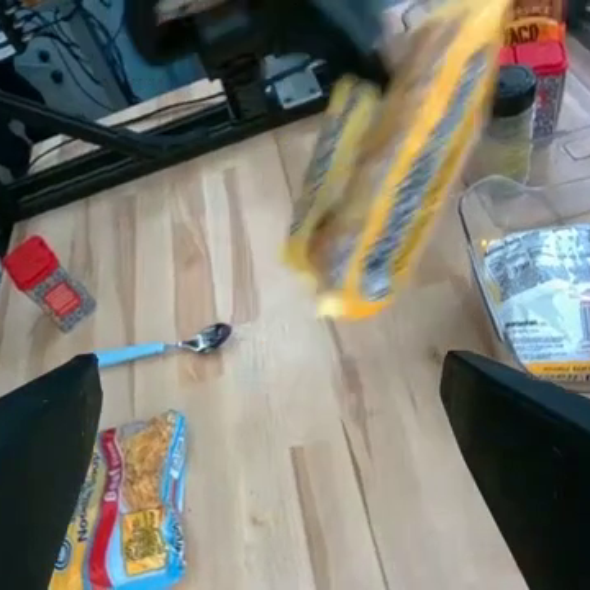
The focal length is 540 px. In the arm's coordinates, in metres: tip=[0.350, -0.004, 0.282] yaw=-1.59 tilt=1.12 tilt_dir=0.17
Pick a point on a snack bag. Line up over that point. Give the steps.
Snack bag: pixel (371, 236)
Where the gripper would land: below the picture
Offset right in the picture ≈ 0.022 m
Offset up in the picture ≈ 0.108 m
Picture right, in the arm's axes = (cos(yaw), sin(yaw)) = (cos(-1.59), sin(-1.59)) = (-0.019, -1.000)
Picture up, in the arm's axes = (-sin(yaw), cos(yaw)) = (1.000, -0.019)
Move = offset right × picture right + offset up × picture up = 0.022 × (-0.019, -1.000) + 0.108 × (1.000, -0.019) = (0.108, -0.024) m
Goal = tip + move = (0.350, -0.004) + (0.108, -0.024) = (0.458, -0.028) m
Distance to move = √(0.108² + (-0.024)²) = 0.111 m
Lined up before the move (within 0.02 m)? 0.111 ≥ 0.02, so no
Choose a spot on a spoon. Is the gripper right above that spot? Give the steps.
Spoon: pixel (210, 338)
Where the gripper would land: below the picture
Offset right in the picture ≈ -0.142 m
Offset up in the picture ≈ 0.234 m
Picture right, in the arm's axes = (cos(yaw), sin(yaw)) = (cos(-1.59), sin(-1.59)) = (-0.019, -1.000)
Picture up, in the arm's axes = (-sin(yaw), cos(yaw)) = (1.000, -0.019)
Move = offset right × picture right + offset up × picture up = -0.142 × (-0.019, -1.000) + 0.234 × (1.000, -0.019) = (0.237, 0.138) m
Goal = tip + move = (0.350, -0.004) + (0.237, 0.138) = (0.587, 0.134) m
Distance to move = √(0.237² + 0.138²) = 0.274 m
Lined up (within 0.02 m)? 0.274 ≥ 0.02, so no
